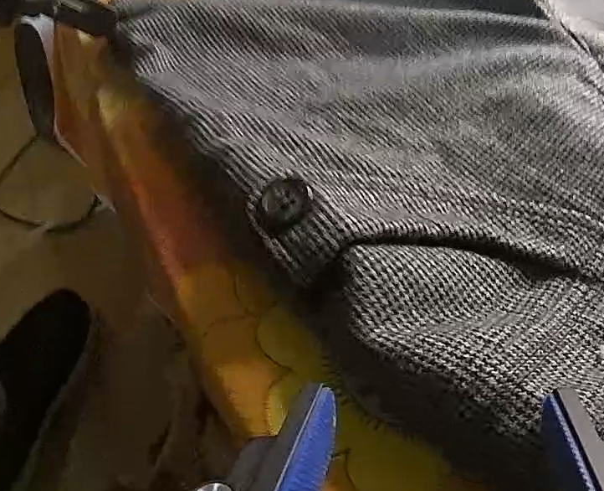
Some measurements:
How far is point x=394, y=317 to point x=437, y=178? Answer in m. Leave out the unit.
0.081
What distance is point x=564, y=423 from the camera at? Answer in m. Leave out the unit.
0.090
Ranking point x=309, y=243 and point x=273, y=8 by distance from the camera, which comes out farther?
point x=273, y=8
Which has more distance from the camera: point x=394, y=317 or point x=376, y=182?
point x=376, y=182
